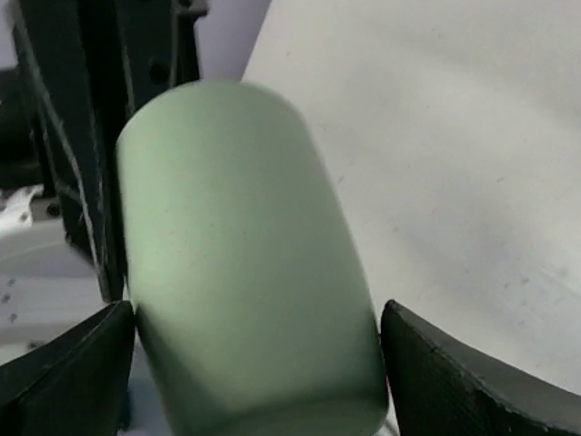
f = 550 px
Does the surface at <516, 203> lie beyond 1000 millimeters of the camera? -> No.
How far does the camera sit from the surface at <365, 320>, in mm? -> ~138 millimeters.
does the surface at <428, 333> exceed 64 millimeters in distance from the camera -> Yes.
Find the depth of the surface at <33, 207>. Use mm. -> ~347 millimeters.
